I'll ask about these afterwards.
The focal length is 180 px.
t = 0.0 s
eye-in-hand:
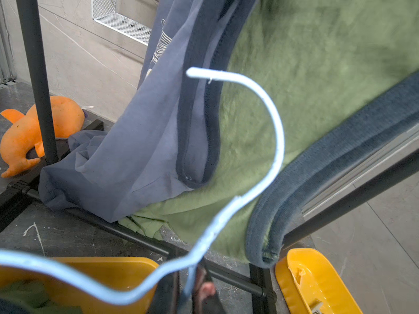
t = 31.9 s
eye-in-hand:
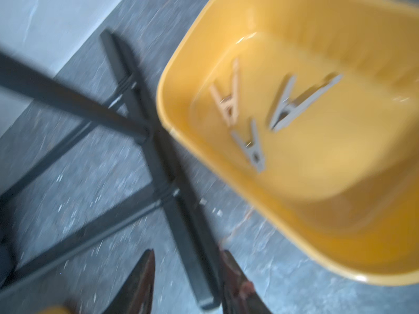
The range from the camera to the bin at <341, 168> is 189 mm.
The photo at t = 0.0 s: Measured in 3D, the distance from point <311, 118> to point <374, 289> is 644 mm.
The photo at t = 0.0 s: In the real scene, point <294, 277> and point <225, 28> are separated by 495 mm, point to point.
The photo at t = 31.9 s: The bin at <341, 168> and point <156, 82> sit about 259 mm from each other.
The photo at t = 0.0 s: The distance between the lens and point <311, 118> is 140 mm.
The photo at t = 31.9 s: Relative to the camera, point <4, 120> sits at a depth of 375 mm.
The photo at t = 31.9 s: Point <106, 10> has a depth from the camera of 334 mm.
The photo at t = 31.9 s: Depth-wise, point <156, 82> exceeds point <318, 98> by 71 mm.
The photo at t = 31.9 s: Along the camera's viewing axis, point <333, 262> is 130 mm out.
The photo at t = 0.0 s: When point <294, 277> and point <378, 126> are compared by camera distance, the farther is point <294, 277>.
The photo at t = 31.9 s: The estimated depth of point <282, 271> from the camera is 193 mm.
